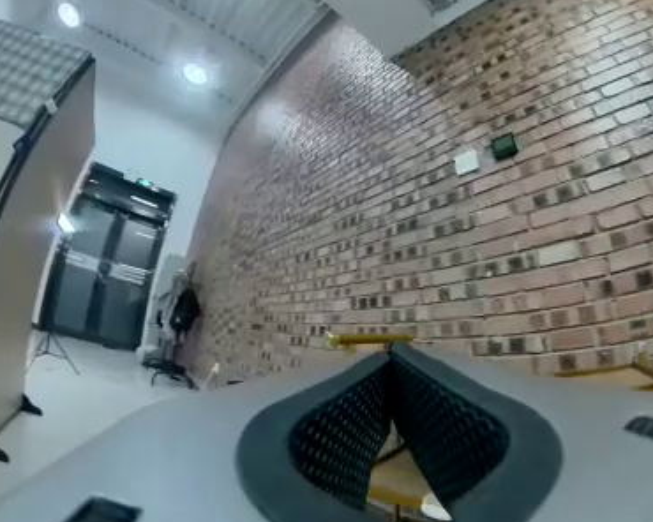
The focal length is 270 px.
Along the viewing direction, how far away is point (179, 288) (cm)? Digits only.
318.9
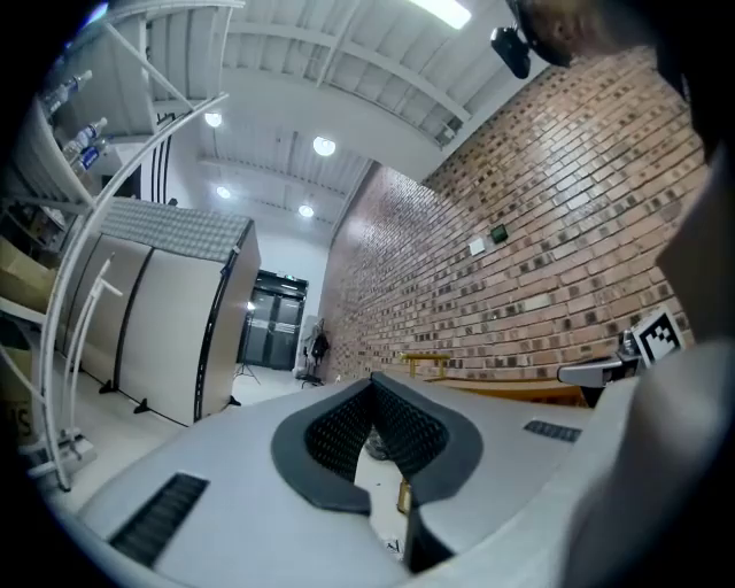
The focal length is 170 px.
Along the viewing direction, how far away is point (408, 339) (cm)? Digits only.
133.6
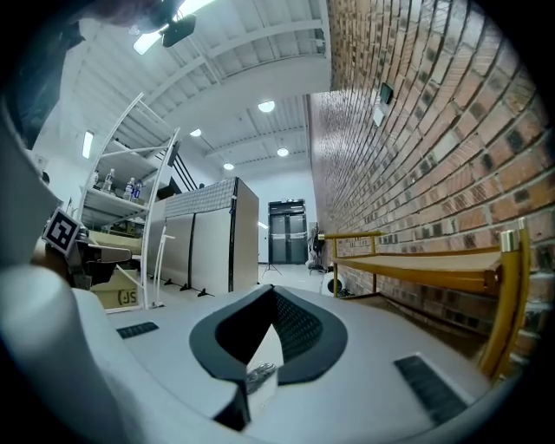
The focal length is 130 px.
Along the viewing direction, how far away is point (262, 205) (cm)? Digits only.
645.7
